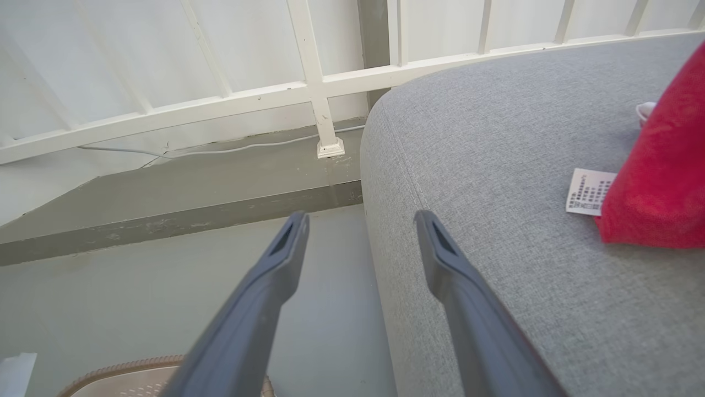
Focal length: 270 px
(1) Which sits further from the lens, the spot at (331,342) or the small printed paper tag at (589,192)? Reply in plain English.
Solution: Of the small printed paper tag at (589,192) and the spot at (331,342), the one with the larger depth is the spot at (331,342).
(2) Not the pixel distance, the real one: how far is the spot at (453,370) from the small printed paper tag at (589,192)? Reply in plain English.
Solution: A string stretched from the spot at (453,370) to the small printed paper tag at (589,192) would measure 121 millimeters.
(3) Of the spot at (628,117) and the spot at (608,306), which one is farther from the camera? Reply in plain English.
Solution: Comparing the spot at (608,306) with the spot at (628,117), the object at greater depth is the spot at (628,117).
(4) Relative to the camera, is the spot at (643,155) nearer than the spot at (548,205)?
Solution: Yes.
